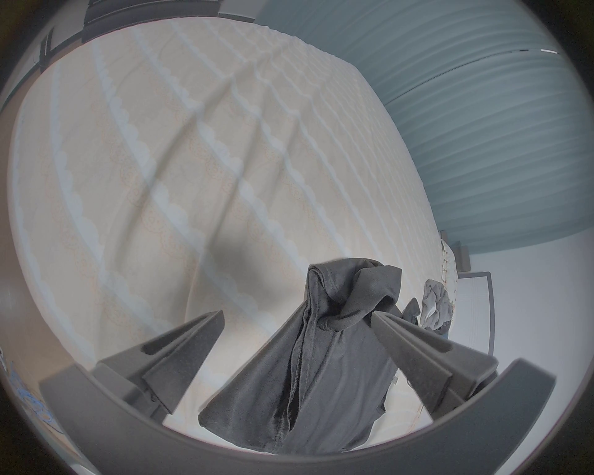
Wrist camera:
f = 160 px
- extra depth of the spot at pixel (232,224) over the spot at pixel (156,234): 42 mm
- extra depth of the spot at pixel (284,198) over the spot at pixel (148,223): 87 mm
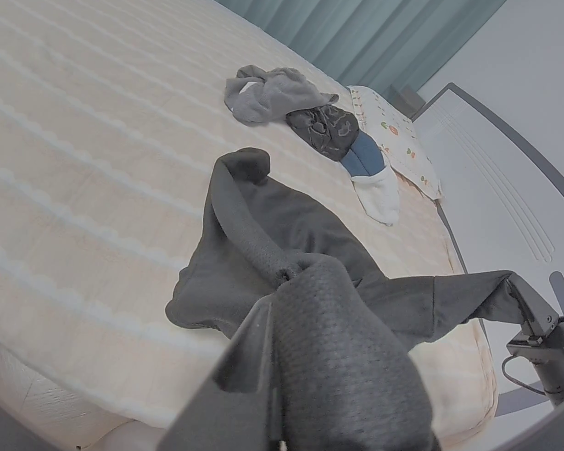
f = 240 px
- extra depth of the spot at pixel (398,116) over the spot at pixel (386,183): 585 mm
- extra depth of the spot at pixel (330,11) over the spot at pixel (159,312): 857 mm
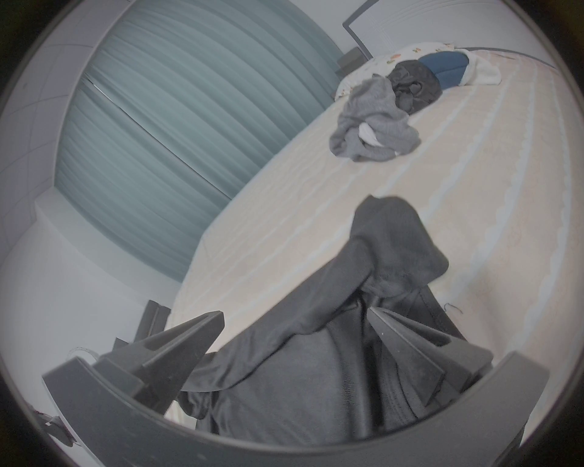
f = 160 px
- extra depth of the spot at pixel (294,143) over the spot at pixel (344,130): 538 mm
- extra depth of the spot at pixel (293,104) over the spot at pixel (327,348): 957 mm
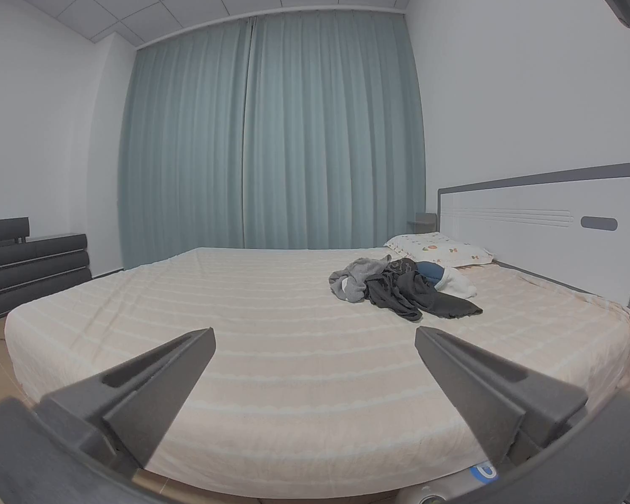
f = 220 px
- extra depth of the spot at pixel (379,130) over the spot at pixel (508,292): 1107 mm
